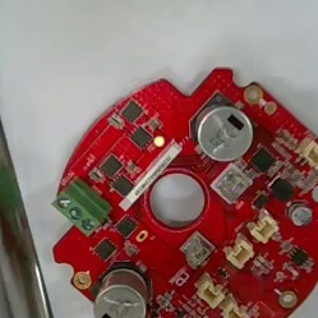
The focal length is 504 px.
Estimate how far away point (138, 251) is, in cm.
16.8
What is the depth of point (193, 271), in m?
0.167
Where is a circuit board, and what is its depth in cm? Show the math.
Pixel: (228, 228)
Edge pixels: (97, 313), (294, 116)
Size in the image = sqrt((294 - 97)^2 + (313 - 116)^2) = 279 px
Real size ≈ 8.8 cm
Depth = focal length * real size / size in the image = 504 * 8.8 / 279 = 15.9 cm
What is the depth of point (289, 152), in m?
0.162
